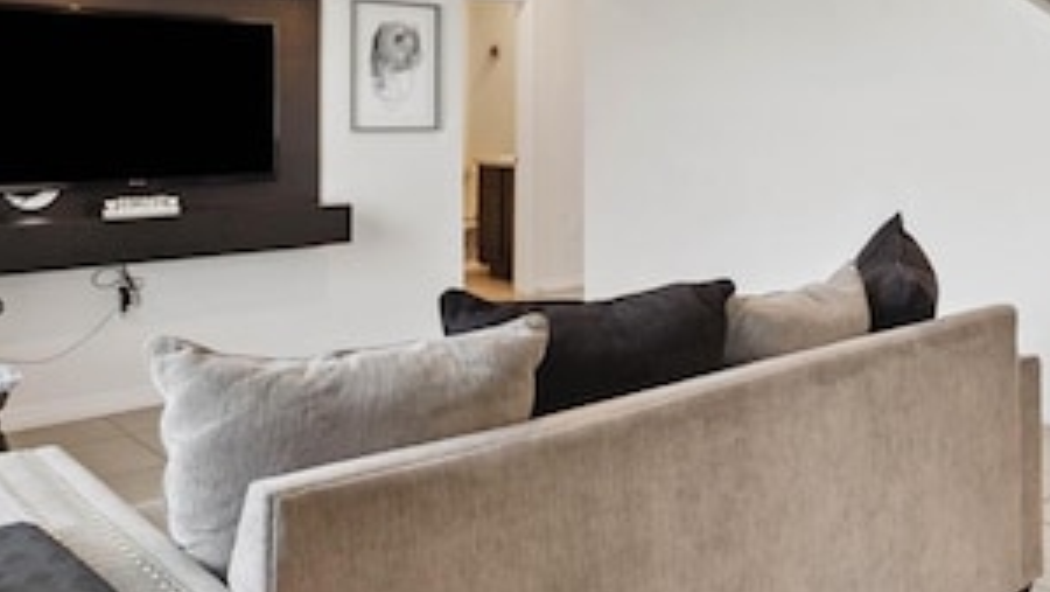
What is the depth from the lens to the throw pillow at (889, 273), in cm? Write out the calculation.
Opposite edges: (891, 215), (923, 322)
True size across the view ≈ 26.1 cm
Size in pixels = sqrt((923 - 891)^2 + (322 - 215)^2) = 112 px
Focal length ≈ 1100 px
Distance = focal length * true size / size in pixels = 1100 * 26.1 / 112 = 256.3 cm
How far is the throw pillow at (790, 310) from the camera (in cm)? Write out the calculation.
Opposite edges: (726, 333), (867, 298)
True size across the view ≈ 30.7 cm
Size in pixels = sqrt((867 - 726)^2 + (333 - 298)^2) = 145 px
Distance = focal length * true size / size in pixels = 1100 * 30.7 / 145 = 232.9 cm
